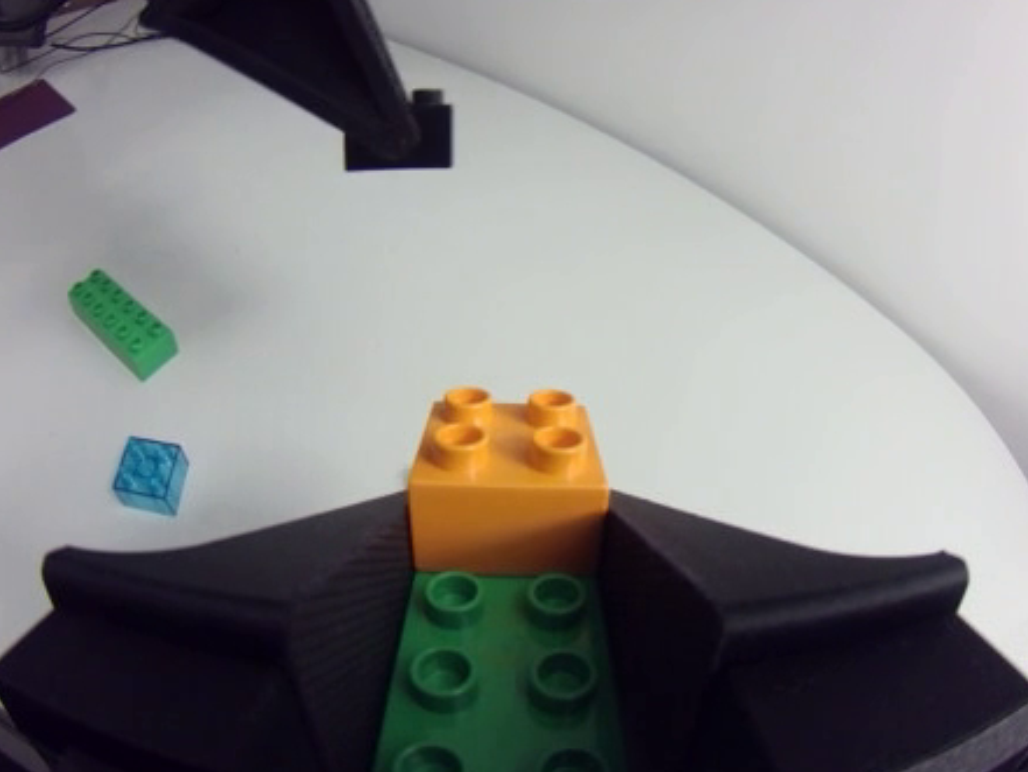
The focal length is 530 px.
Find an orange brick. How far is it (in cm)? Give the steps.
Position in the image: (511, 493)
Edge pixels: (411, 477), (607, 487)
Size in pixels = √((607 - 411)² + (487 - 477)²) = 196 px
Physical size ≈ 3.2 cm
Depth = focal length × physical size / size in pixels = 530 × 3.2 / 196 = 8.7 cm
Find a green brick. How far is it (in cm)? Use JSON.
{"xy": [122, 323], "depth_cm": 25.4}
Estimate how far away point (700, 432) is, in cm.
34.3
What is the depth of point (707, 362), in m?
0.39
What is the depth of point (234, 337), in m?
0.30
